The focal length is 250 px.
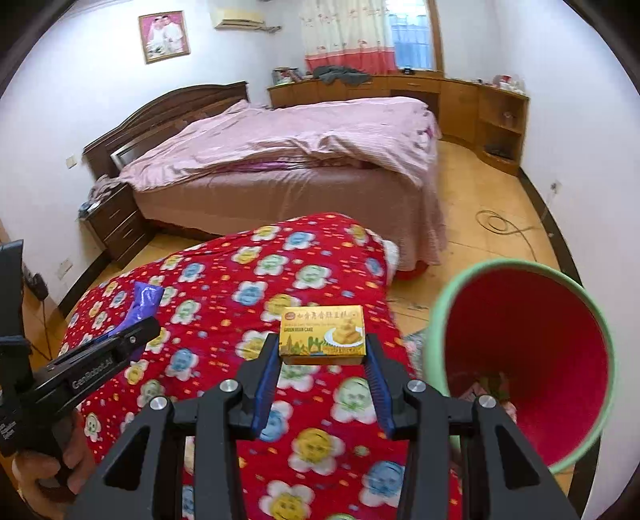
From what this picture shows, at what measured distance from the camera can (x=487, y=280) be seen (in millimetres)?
233

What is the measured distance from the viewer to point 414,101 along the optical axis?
1.43 meters

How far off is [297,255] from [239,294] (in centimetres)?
8.8

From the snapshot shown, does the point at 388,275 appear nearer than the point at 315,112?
Yes

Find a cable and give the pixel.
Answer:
(500,224)

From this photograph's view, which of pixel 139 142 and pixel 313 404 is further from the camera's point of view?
pixel 139 142

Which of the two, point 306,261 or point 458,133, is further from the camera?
point 458,133

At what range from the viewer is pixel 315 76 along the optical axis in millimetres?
2440

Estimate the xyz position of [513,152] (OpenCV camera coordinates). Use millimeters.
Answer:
(1860, -1210, 1582)

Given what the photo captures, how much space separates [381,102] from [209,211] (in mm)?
1513

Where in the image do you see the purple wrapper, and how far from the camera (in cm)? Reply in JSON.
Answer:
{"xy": [144, 300], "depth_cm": 17.8}

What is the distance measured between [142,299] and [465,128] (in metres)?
3.02

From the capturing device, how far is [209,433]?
5.1 cm

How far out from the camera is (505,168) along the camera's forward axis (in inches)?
65.00

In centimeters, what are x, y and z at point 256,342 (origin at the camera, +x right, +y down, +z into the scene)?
(-6.2, 6.2, 22.7)

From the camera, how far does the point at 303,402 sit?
0.18 metres

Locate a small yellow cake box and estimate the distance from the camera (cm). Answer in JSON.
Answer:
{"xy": [323, 334], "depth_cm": 11.4}

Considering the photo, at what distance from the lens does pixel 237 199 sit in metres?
0.98

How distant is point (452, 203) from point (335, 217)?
135.3cm

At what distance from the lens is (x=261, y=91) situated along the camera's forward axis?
2.62 m
